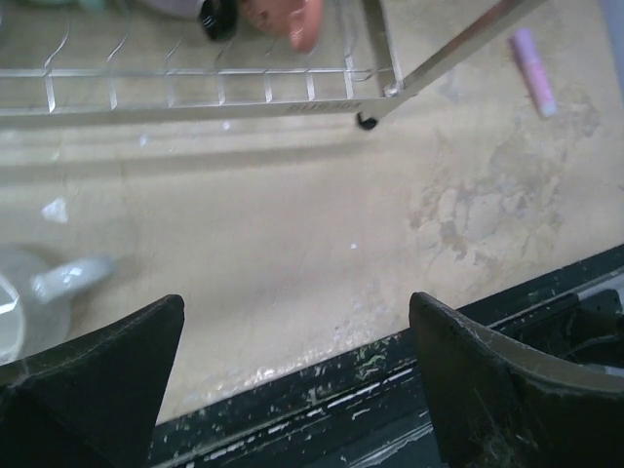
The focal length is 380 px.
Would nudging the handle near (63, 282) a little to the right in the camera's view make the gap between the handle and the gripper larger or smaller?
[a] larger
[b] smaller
b
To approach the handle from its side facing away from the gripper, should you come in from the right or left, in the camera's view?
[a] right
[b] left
b
